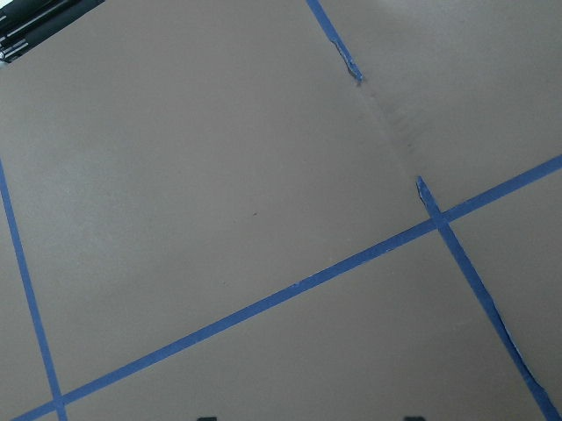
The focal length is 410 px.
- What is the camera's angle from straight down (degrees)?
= 18
